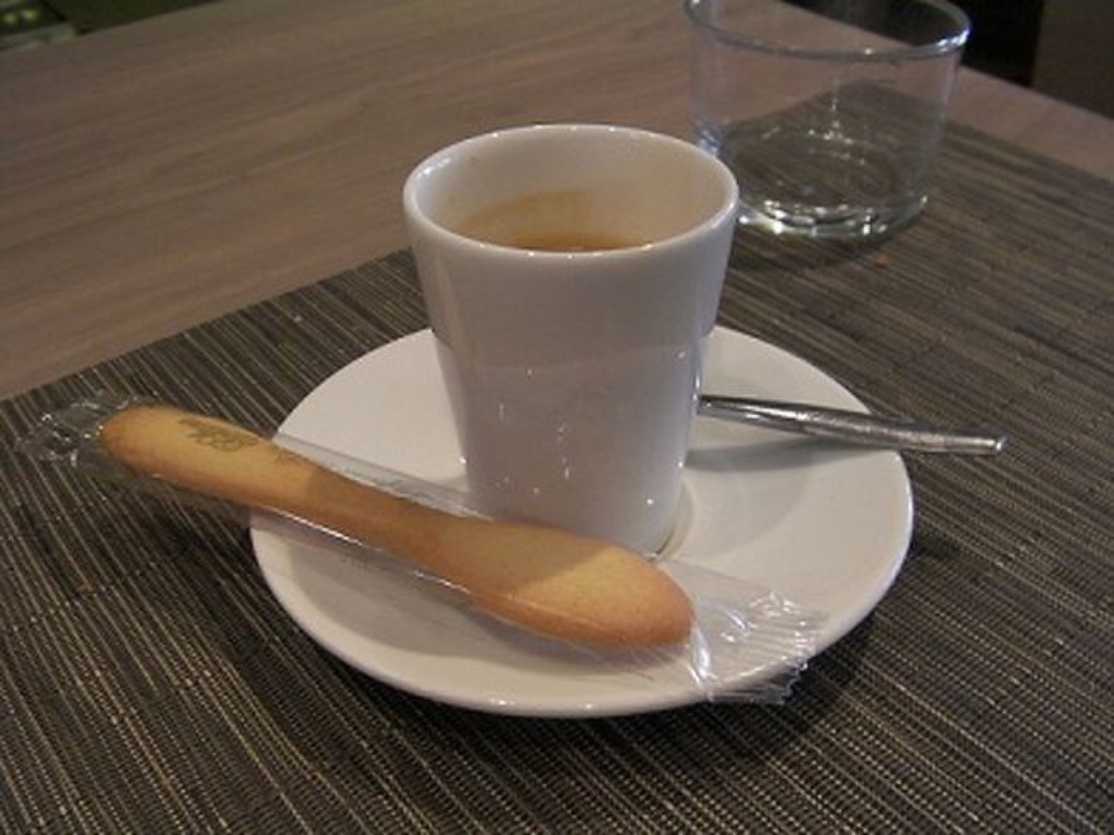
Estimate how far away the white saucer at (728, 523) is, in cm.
25.3
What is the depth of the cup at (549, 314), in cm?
23.4
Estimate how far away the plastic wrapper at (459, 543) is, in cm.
23.0
